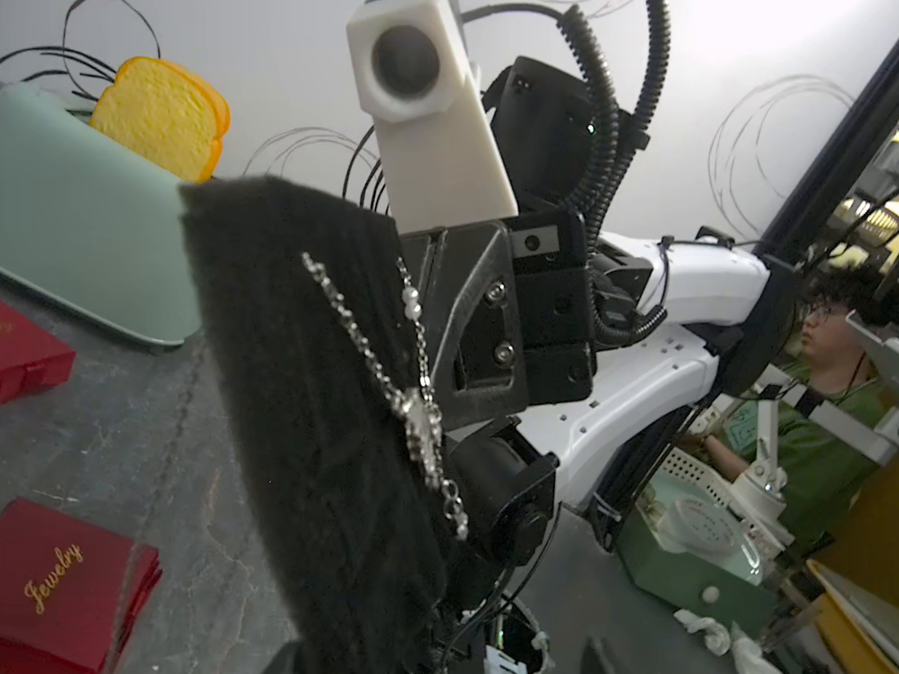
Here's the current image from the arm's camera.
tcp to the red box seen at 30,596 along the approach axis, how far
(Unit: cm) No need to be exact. 13 centimeters
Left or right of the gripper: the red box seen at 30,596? left
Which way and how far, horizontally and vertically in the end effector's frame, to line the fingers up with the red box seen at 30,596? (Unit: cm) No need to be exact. left 21 centimeters and down 15 centimeters
